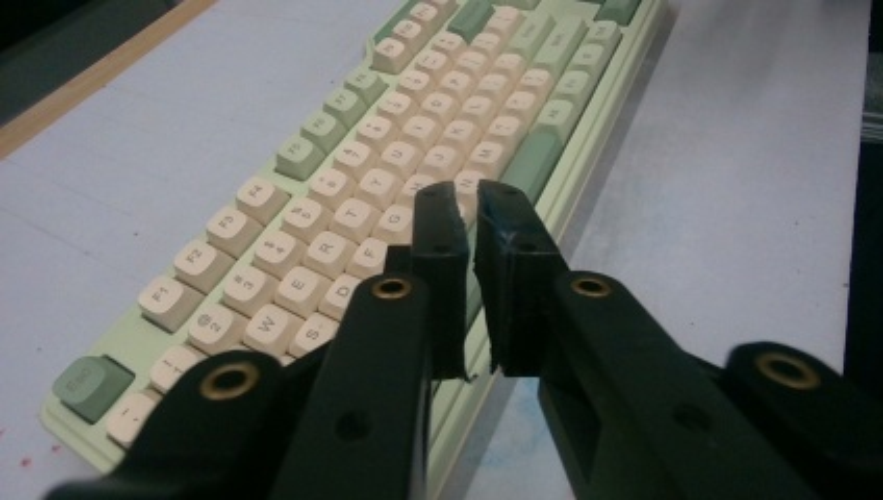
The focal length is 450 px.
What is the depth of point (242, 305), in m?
0.17
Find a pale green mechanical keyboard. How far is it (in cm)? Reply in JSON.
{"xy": [480, 98], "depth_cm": 22.3}
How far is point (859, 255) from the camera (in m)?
0.18
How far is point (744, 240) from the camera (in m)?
0.19
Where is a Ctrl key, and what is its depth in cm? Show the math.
Pixel: (92, 380)
Endpoints: (70, 366), (114, 401)
Size in the image = √((114 - 70)² + (401 - 366)²) = 56 px
Real size ≈ 2.0 cm
Distance = focal length · real size / size in the image = 450 · 2.0 / 56 = 16.1 cm
